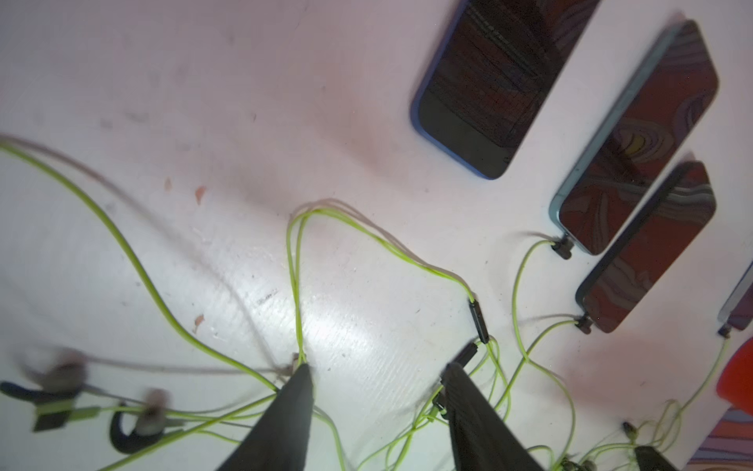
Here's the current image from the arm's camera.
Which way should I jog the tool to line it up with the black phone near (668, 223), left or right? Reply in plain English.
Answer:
To center on the black phone near (668, 223), the arm must translate right.
